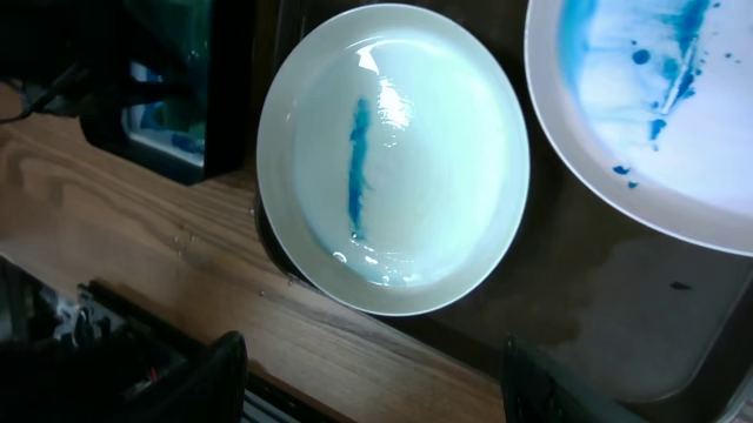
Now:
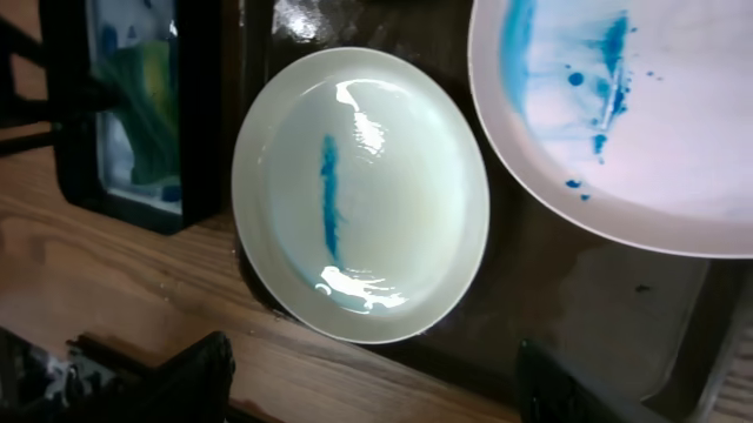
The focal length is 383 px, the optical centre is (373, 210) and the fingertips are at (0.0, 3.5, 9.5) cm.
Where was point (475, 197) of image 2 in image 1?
[513, 177]
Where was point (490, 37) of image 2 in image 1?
[551, 3]
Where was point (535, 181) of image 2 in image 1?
[582, 164]
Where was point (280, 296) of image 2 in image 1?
[297, 260]
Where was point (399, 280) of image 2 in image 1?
[420, 254]
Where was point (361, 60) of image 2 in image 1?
[407, 19]
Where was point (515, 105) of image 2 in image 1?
[570, 81]
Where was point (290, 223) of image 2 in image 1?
[313, 187]
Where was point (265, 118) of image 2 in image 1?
[298, 73]
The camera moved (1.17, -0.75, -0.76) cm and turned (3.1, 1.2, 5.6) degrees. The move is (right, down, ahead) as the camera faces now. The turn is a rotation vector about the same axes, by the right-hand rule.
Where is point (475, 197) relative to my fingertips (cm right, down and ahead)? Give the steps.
Same point in image 1: (513, 177)
Lens distortion: small
Without the rotation = (513, 177) rotated by (-3.1, -1.2, -5.6) degrees = (501, 185)
Disparity in x = 501 - 475 = 26 px
Pixels from centre = 501 - 373 = 128 px
Depth = (focal length · move right - pixels from centre · move ahead) / disparity = (383 · 1.17 - 128 · (-0.76)) / 26 = (448.11 - (-97.28)) / 26 = 545.39 / 26 = 21.0 cm
Right of the camera = (x - centre x) · depth / focal length = (475 - 373) · 21.0 / 383 = 5.6 cm
Down from the camera = (y - centre y) · depth / focal length = (197 - 210) · 21.0 / 383 = -0.7 cm
Offset = (right, down, depth) - fingertips = (5.6, -0.7, 21.0) - (0.0, 3.5, 9.5) = (5.6, -4.2, 11.5) cm
Between the fingers? no
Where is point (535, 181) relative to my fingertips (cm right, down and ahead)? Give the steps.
Same point in image 1: (582, 164)
Lens distortion: small
Without the rotation = (582, 164) rotated by (-3.1, -1.2, -5.6) degrees = (566, 166)
Disparity in x = 566 - 535 = 31 px
Pixels from centre = 566 - 373 = 193 px
Depth = (focal length · move right - pixels from centre · move ahead) / disparity = (383 · 1.17 - 193 · (-0.76)) / 31 = (448.11 - (-146.68)) / 31 = 594.79 / 31 = 19.2 cm
Right of the camera = (x - centre x) · depth / focal length = (535 - 373) · 19.2 / 383 = 8.1 cm
Down from the camera = (y - centre y) · depth / focal length = (181 - 210) · 19.2 / 383 = -1.5 cm
Offset = (right, down, depth) - fingertips = (8.1, -1.5, 19.2) - (0.0, 3.5, 9.5) = (8.1, -5.0, 9.7) cm
Between the fingers? no
